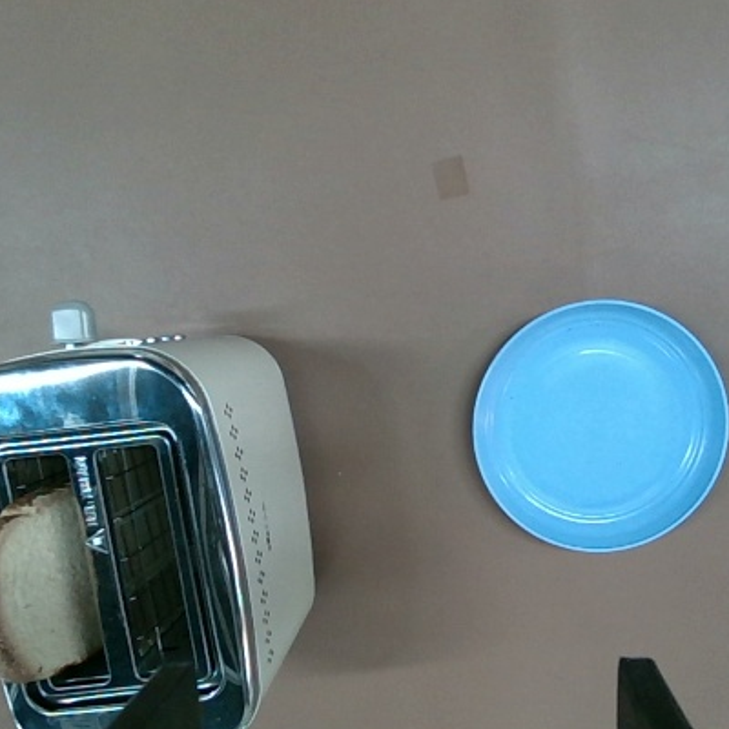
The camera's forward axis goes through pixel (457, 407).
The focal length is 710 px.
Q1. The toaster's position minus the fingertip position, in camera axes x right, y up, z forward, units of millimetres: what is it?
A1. -150, 49, 224

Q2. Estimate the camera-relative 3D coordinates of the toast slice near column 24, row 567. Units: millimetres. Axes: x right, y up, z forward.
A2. -233, -86, 376

